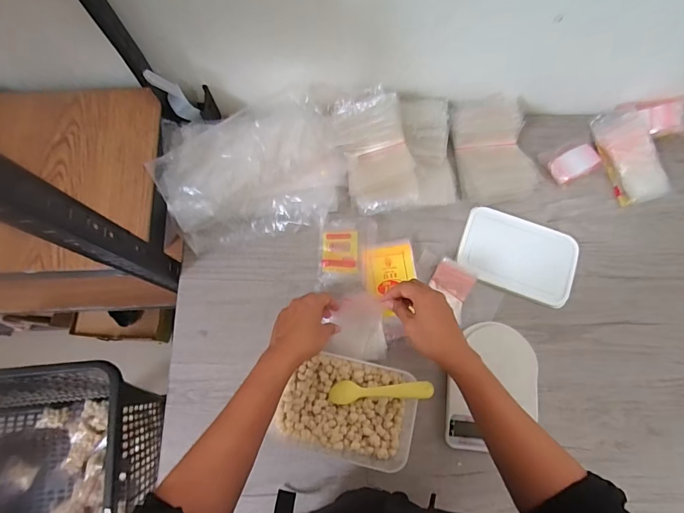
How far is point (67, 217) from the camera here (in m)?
0.40

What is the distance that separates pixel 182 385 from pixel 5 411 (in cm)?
50.9

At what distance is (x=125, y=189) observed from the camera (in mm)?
585

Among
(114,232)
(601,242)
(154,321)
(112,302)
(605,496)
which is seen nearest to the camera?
(605,496)

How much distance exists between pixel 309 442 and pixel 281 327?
17.1 cm

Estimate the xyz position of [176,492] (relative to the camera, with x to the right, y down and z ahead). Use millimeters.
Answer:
(-148, 211, 352)

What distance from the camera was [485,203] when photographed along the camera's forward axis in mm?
648

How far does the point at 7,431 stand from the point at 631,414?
1158 millimetres

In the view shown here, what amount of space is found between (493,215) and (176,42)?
0.55 meters

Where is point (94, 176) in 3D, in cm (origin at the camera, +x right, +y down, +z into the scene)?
(-36.9, -12.0, 58.8)

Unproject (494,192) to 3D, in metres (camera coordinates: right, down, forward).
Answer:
(0.251, -0.105, 0.644)

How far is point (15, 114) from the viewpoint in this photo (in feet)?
1.96

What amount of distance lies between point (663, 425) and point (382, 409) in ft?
1.38

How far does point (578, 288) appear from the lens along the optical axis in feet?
2.07

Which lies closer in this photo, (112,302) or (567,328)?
(567,328)

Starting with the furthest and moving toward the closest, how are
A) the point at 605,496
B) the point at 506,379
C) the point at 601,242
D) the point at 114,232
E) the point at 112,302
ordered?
the point at 112,302 > the point at 601,242 > the point at 506,379 > the point at 114,232 > the point at 605,496

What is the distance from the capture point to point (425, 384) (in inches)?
19.86

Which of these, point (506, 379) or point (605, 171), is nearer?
point (506, 379)

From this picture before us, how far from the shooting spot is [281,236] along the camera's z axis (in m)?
0.64

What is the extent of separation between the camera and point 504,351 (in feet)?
1.90

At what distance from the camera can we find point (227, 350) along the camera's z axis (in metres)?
0.62

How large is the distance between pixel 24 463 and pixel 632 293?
1.18 meters

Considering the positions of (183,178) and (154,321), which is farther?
(154,321)
